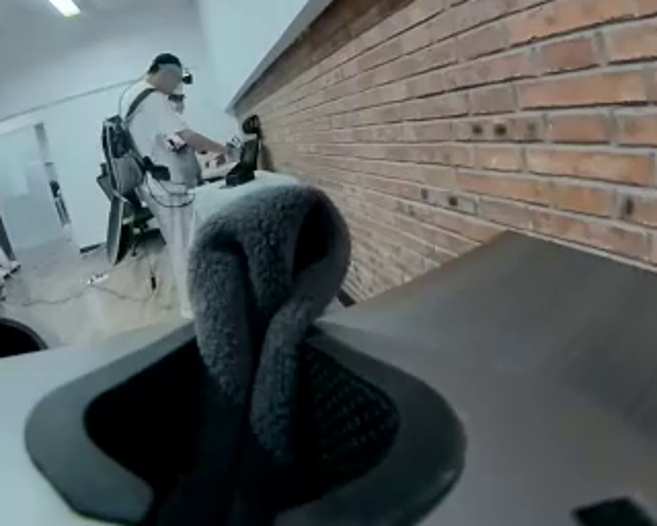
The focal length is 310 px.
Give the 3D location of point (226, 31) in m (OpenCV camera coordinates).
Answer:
(-0.753, -1.804, 1.901)

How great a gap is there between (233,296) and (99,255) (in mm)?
4612

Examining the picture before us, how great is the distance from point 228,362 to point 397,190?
1.023 m

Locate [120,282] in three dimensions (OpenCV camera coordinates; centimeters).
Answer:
(-207.2, 30.9, 278.3)

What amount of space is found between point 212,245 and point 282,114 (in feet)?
6.722

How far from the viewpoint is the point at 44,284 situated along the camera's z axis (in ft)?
9.401

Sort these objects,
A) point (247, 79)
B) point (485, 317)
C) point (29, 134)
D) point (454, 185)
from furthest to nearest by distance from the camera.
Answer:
point (29, 134), point (247, 79), point (454, 185), point (485, 317)

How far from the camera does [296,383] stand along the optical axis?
9.4cm

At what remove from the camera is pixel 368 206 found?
1275 millimetres

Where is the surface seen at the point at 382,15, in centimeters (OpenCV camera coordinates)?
(19.1, -67.5, 70.6)

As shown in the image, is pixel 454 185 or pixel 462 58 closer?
pixel 462 58

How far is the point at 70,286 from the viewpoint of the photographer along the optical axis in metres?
2.786

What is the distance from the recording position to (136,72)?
299.1 cm

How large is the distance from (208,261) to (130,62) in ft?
14.861

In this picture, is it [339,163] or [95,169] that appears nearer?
[339,163]

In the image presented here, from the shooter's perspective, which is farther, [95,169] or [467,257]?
[95,169]

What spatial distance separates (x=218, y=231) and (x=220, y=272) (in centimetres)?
1.3

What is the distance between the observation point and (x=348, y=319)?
54.3 cm

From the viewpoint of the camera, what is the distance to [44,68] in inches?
94.81

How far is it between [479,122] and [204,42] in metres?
4.157

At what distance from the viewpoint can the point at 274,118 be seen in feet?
6.825

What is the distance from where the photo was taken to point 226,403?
3.53 inches

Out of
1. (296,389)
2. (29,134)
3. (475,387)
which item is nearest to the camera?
(296,389)
